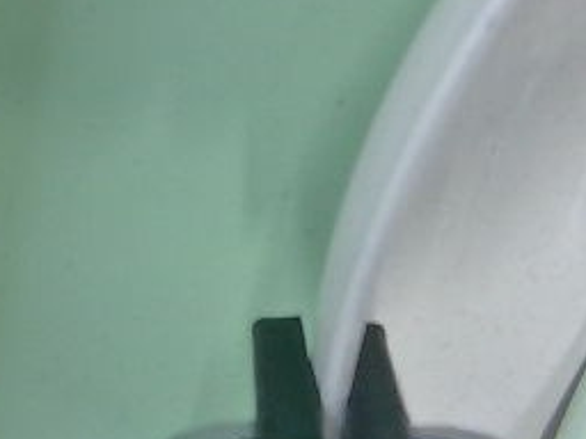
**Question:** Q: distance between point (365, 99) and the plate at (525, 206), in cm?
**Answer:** approx 3.6 cm

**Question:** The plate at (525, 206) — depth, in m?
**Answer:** Maybe 0.186 m.

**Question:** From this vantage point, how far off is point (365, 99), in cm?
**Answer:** I'd say 20.0 cm.

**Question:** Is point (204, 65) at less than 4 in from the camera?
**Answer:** No.

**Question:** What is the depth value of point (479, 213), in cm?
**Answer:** Looks like 18.0 cm.

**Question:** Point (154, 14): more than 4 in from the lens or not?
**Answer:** Yes.

